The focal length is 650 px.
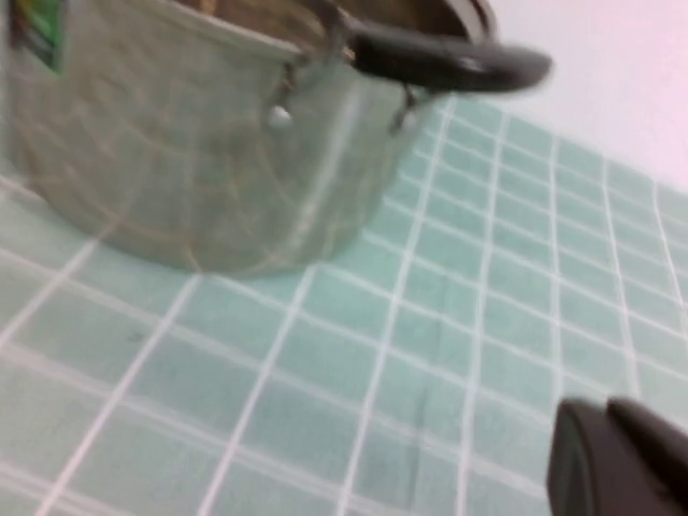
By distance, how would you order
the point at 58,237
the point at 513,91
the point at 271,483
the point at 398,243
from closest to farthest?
1. the point at 513,91
2. the point at 271,483
3. the point at 58,237
4. the point at 398,243

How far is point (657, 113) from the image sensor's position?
554 millimetres

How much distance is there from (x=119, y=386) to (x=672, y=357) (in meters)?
0.332

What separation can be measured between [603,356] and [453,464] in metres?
0.145

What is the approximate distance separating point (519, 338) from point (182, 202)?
203 millimetres

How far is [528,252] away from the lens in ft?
1.419

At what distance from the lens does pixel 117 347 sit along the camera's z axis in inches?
10.58

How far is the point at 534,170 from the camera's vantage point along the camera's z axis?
514 millimetres

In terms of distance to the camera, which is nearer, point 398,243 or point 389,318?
point 389,318

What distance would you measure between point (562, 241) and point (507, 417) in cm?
17.8

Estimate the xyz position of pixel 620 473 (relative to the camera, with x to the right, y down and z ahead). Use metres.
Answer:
(0.038, 0.027, 0.089)

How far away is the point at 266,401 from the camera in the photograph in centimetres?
27.8

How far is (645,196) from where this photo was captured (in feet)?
1.818

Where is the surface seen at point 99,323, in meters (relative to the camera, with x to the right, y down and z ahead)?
(-0.101, 0.021, 0.273)

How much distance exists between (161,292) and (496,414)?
17.1 centimetres

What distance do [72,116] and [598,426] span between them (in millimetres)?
239

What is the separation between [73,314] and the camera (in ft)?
0.892

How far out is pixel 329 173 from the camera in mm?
287

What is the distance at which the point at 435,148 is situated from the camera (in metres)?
0.477

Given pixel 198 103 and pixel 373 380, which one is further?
pixel 373 380

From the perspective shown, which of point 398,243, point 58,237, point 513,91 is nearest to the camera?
point 513,91

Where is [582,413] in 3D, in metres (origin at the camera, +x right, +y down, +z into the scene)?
(0.039, 0.023, 0.108)

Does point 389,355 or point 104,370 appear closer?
point 104,370
